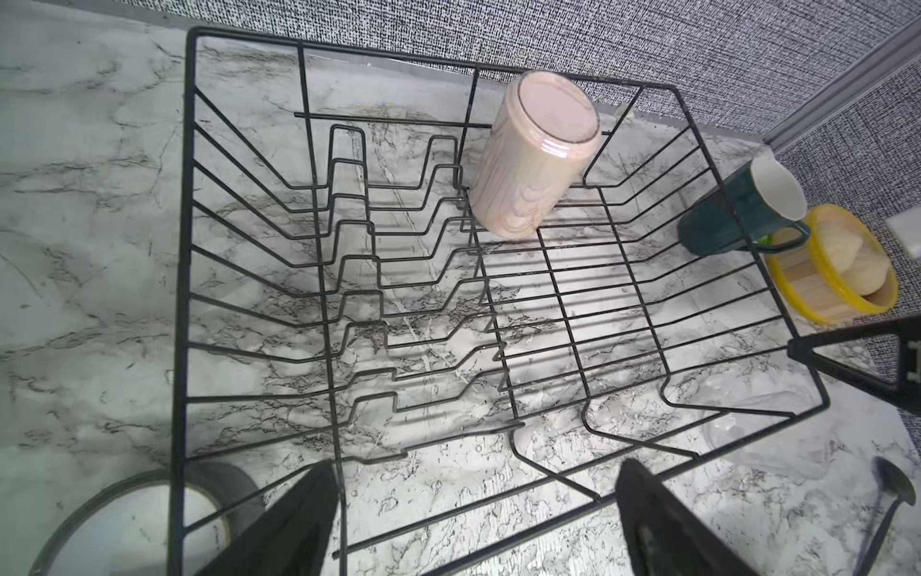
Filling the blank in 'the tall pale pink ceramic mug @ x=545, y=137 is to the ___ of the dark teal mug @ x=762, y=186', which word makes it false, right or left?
Right
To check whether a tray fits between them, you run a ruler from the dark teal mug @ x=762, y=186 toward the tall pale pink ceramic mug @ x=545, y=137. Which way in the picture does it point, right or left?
Left
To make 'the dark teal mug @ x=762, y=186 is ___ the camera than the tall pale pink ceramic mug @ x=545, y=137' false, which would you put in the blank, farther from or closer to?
Closer to
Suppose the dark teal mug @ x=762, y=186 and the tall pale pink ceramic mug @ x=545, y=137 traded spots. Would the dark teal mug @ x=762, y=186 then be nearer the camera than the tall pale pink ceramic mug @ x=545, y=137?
Yes
